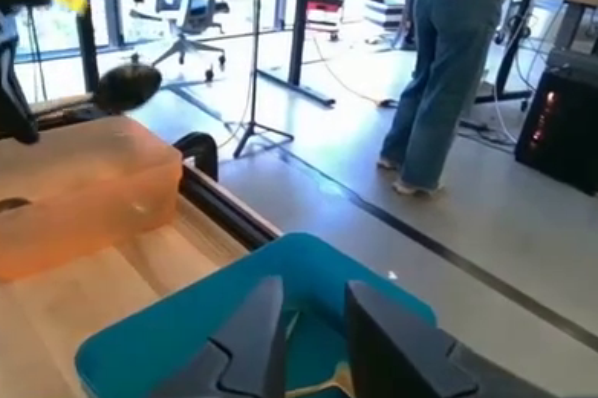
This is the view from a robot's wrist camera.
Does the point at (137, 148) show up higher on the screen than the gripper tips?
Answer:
Yes.
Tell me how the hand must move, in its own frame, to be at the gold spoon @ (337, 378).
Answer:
Right 27mm / down 160mm / forward 171mm.
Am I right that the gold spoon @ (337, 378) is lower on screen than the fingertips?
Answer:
Yes.
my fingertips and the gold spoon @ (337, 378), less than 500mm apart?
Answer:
Yes.
